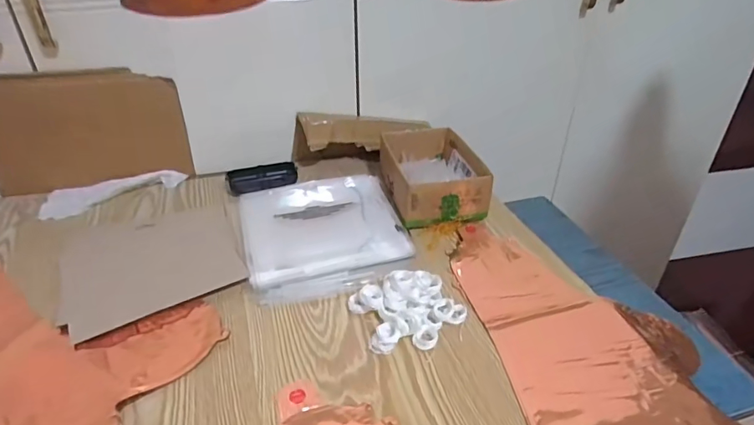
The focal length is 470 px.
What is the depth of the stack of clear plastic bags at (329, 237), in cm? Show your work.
Opposite edges: (246, 263), (407, 230)
Physical span ≈ 22.5 cm
Span in the image = √((407 − 246)² + (263 − 230)²) = 164 px
Distance from the camera = focal length × physical span ÷ span in the image = 470 × 22.5 ÷ 164 = 64.5 cm
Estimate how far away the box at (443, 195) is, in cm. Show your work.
Opposite edges: (382, 178), (493, 178)
Physical span ≈ 17.0 cm
Span in the image = 493 − 382 = 111 px
Distance from the camera = focal length × physical span ÷ span in the image = 470 × 17.0 ÷ 111 = 72.0 cm
